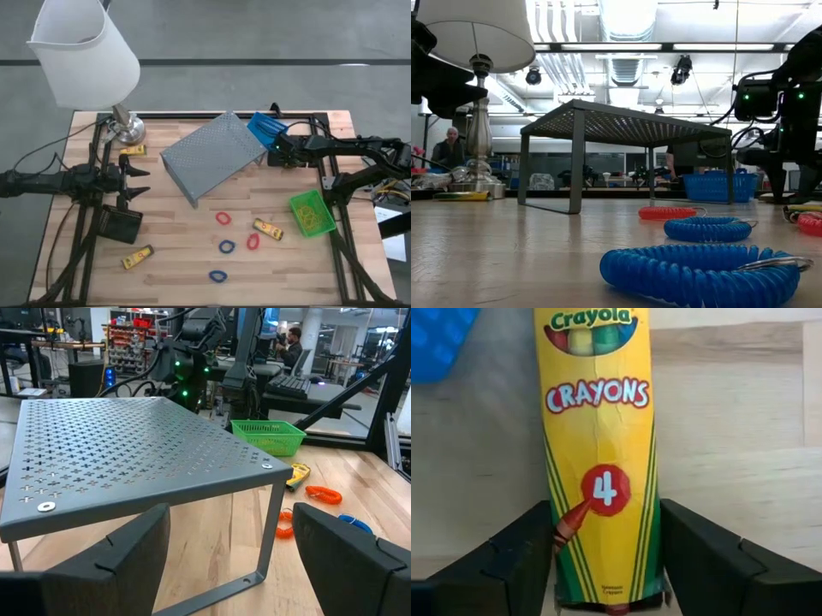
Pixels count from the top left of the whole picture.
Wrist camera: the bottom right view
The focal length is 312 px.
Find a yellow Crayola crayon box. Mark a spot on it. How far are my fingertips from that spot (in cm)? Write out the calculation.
Where the fingertips would meet: pixel (613, 518), depth ≈ 10.9 cm
Yellow Crayola crayon box: pixel (603, 458), depth ≈ 8.8 cm
Forward = object depth - fingertip depth = 8.8 - 10.9 = -2.1 cm
Right of the fingertips ≈ -0.5 cm
Down from the fingertips ≈ -2.1 cm
Total distance = sqrt(forward^2 + right^2 + down^2) = sqrt((-2.1)^2 + (-0.5)^2 + (-2.1)^2) = 3.0 cm
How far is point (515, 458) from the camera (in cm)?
10.9
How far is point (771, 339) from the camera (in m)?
0.106
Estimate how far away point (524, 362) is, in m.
0.107
